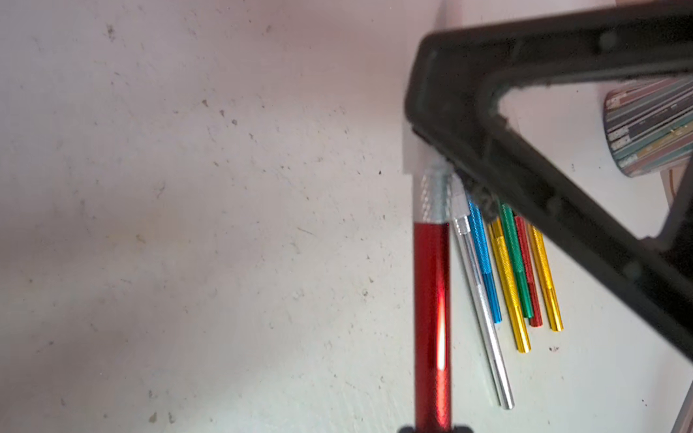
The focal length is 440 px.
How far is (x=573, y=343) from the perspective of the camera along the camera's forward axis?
28.4 cm

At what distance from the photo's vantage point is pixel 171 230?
156 millimetres

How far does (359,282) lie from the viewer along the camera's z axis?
19.3 centimetres

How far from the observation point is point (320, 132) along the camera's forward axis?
0.19m

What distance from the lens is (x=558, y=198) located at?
0.232ft

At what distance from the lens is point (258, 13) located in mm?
185

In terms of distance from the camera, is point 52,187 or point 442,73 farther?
point 52,187

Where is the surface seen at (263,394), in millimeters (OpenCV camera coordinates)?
(-27, 59, 164)

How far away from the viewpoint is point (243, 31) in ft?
0.59

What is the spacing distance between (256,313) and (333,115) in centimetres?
8.5

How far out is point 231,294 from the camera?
16.3 cm

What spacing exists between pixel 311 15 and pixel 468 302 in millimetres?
155

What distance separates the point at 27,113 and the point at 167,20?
0.05 meters

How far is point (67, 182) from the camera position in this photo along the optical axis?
0.469ft

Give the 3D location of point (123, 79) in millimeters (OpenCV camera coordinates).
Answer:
(-69, -41, 155)

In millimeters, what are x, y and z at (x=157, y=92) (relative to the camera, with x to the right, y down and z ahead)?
(-61, -39, 160)

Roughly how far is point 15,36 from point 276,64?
0.08 meters

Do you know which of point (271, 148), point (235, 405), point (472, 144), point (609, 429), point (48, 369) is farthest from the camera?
point (609, 429)

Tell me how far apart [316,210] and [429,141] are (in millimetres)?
112

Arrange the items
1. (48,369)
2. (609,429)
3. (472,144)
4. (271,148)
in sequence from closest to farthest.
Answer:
1. (472,144)
2. (48,369)
3. (271,148)
4. (609,429)

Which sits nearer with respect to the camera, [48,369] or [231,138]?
[48,369]

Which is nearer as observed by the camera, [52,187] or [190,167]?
[52,187]

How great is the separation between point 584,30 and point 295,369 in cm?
14.6
